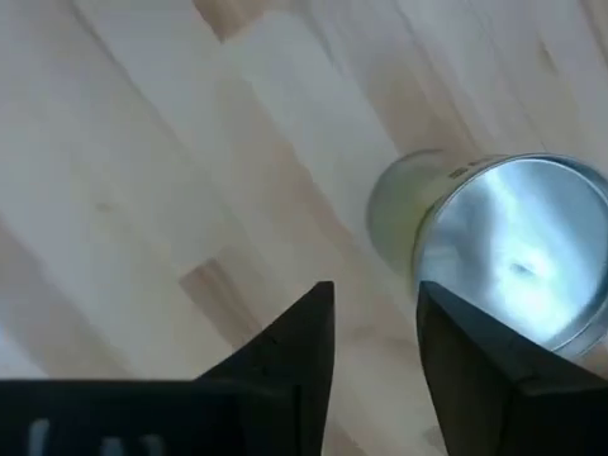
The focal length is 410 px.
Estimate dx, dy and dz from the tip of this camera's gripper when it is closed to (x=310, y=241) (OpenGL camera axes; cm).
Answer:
(-1.5, 1.3, -10.1)

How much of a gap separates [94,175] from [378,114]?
137 mm

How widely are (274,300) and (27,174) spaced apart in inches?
5.14

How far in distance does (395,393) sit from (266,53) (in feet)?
0.64

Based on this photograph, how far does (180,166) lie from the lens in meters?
0.20

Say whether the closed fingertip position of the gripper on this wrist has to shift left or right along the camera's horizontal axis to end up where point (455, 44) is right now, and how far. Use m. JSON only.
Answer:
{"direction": "right", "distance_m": 0.052}

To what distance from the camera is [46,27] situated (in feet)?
0.60

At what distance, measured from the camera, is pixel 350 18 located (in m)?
0.18

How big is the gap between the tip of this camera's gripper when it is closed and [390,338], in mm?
127

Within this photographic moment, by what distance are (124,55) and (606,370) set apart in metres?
0.31

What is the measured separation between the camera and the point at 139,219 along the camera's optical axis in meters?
0.21

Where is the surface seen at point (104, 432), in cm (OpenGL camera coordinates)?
(-1.8, -1.8, -3.8)

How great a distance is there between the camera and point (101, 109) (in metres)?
0.19

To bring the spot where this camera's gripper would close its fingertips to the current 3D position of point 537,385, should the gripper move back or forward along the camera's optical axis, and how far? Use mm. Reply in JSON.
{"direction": "back", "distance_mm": 53}

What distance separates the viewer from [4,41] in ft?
0.61

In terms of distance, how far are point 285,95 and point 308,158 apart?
3.1 cm

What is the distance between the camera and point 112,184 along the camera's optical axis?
0.20m

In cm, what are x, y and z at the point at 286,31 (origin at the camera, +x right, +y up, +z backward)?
(-0.7, 8.9, -18.6)

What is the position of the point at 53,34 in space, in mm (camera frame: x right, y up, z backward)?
(-107, 83, -185)

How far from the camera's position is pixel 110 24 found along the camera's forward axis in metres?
0.18

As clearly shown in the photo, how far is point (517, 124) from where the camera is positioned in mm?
199
